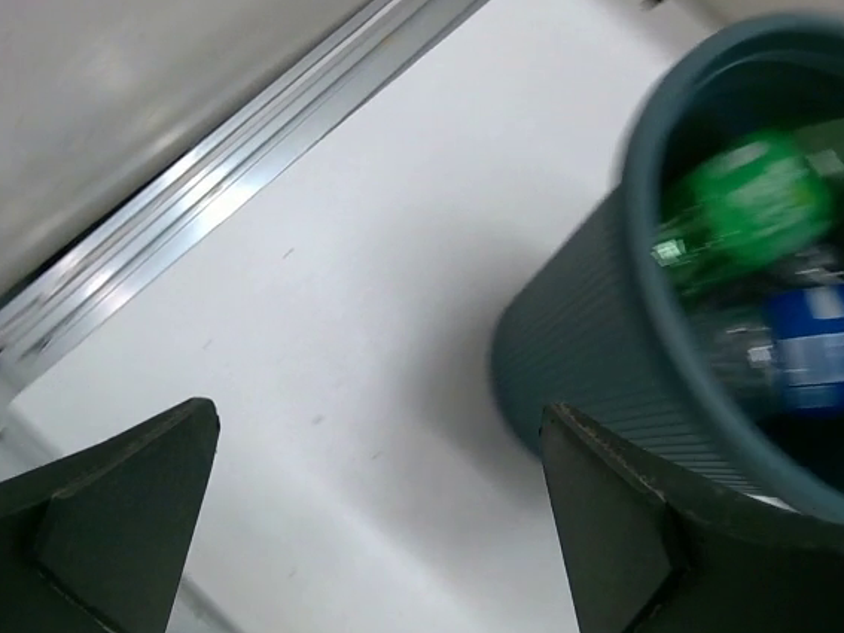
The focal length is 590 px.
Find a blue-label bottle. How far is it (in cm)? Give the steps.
Position in the image: (826, 352)
Endpoints: (823, 285), (831, 410)
Size in pixels = √((831 − 823)² + (410 − 285)²) = 125 px
True size ≈ 5.7 cm
Distance = focal length × true size ÷ size in pixels = 590 × 5.7 ÷ 125 = 26.9 cm
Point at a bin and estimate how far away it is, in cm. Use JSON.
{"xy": [587, 380], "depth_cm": 28.5}
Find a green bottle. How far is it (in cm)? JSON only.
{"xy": [743, 201], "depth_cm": 27.3}
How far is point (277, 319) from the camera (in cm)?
42.5
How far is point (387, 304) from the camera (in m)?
0.443
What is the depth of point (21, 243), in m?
0.408
